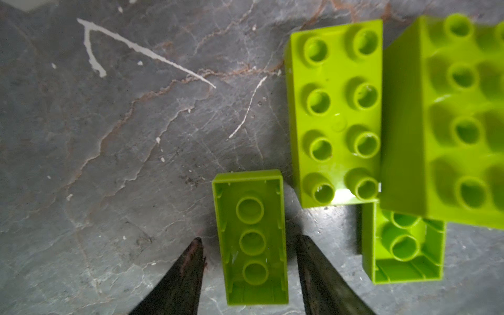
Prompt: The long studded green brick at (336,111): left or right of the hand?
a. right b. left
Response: a.

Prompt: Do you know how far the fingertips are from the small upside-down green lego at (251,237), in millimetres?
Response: 14 millimetres

